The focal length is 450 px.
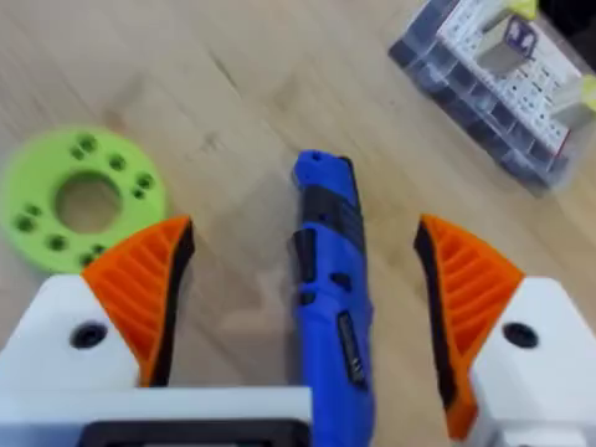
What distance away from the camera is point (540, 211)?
39.8 centimetres

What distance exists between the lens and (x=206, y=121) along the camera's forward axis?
30.5cm

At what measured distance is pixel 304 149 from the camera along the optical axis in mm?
328

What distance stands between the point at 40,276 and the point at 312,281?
15.5 cm

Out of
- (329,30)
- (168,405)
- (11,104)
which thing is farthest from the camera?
(329,30)

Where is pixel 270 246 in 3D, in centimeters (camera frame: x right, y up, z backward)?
(-1.9, -1.5, -30.7)

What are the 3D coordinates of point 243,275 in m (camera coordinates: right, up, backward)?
(-0.035, -0.034, -0.297)

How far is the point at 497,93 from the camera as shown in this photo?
356mm

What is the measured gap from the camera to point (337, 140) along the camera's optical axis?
0.340 metres

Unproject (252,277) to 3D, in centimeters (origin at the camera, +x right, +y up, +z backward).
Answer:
(-3.0, -3.5, -29.9)

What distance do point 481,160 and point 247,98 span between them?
20.5 centimetres

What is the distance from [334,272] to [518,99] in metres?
0.219

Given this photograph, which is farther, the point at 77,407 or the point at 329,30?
the point at 329,30

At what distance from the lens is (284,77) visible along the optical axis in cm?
33.3

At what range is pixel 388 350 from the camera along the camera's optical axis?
0.322 metres

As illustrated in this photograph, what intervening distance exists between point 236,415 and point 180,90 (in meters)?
0.252

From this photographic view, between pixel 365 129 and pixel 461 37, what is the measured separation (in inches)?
4.08

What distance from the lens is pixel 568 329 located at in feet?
0.425

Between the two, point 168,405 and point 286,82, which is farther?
point 286,82

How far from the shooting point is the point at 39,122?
0.878ft

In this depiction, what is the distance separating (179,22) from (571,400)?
30.7 cm

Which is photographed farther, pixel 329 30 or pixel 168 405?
pixel 329 30

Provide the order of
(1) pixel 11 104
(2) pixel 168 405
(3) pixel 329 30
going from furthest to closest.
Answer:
(3) pixel 329 30 → (1) pixel 11 104 → (2) pixel 168 405
